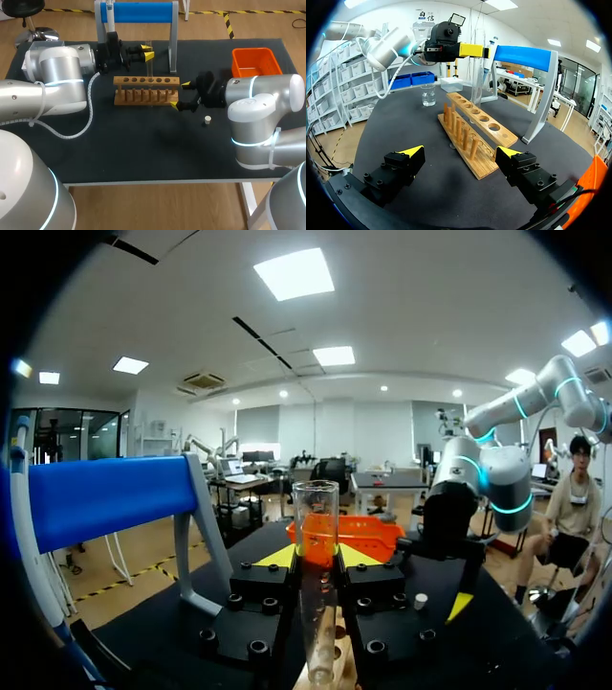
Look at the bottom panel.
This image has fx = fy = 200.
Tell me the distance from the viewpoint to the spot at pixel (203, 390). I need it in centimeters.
395 cm from the camera.
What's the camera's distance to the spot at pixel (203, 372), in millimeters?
The camera is 3047 mm from the spot at pixel (203, 372).
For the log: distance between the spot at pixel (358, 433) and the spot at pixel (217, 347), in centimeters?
Looks like 391 cm.
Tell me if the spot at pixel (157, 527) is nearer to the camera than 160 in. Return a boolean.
True
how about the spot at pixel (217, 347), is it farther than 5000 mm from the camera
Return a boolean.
False
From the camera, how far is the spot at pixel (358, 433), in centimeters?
I'd say 517 cm.
